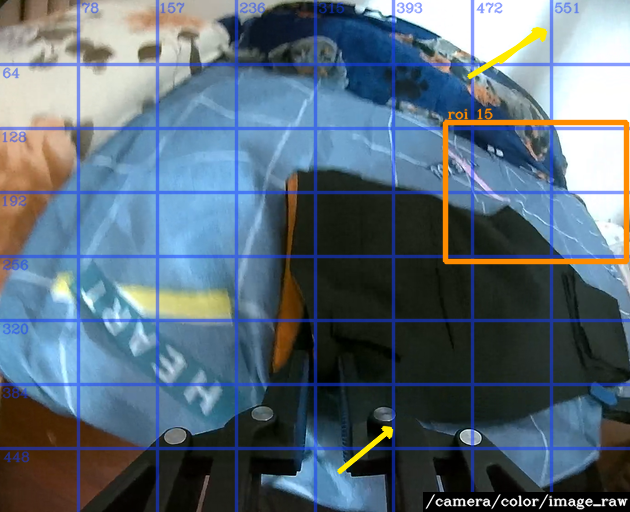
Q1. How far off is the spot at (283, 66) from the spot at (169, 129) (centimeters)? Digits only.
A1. 27.5

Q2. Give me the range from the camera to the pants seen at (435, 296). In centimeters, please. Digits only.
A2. 17.3

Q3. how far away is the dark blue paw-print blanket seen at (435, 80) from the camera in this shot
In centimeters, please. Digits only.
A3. 38.6

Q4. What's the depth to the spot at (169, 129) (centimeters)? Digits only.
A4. 24.7

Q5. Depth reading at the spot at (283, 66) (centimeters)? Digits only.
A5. 41.3

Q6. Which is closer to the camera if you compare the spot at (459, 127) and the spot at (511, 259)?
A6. spot at (511, 259)

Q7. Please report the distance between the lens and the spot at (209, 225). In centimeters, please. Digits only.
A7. 18.2

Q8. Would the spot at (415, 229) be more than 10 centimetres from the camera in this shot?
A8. Yes.

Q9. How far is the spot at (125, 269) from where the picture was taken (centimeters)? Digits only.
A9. 15.9

